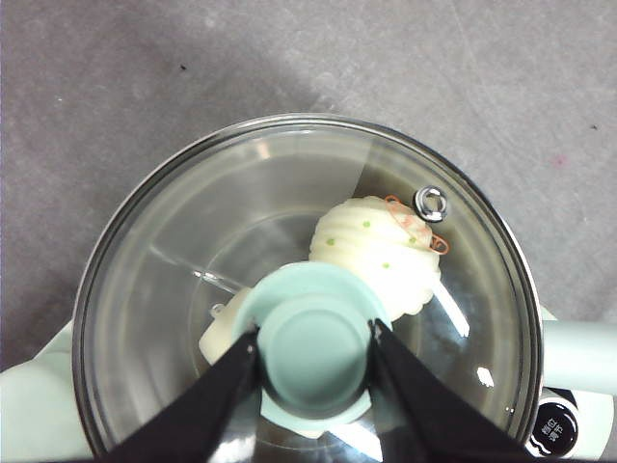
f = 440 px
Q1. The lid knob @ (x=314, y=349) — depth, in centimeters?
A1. 10.0 centimeters.

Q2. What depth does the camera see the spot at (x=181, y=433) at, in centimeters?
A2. 7.4 centimeters.

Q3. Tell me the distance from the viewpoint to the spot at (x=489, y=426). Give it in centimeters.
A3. 7.4 centimeters.

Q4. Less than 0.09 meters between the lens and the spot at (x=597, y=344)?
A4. No.

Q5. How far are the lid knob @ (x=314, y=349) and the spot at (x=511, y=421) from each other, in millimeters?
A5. 87 millimeters.

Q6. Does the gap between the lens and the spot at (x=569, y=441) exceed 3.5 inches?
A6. Yes.

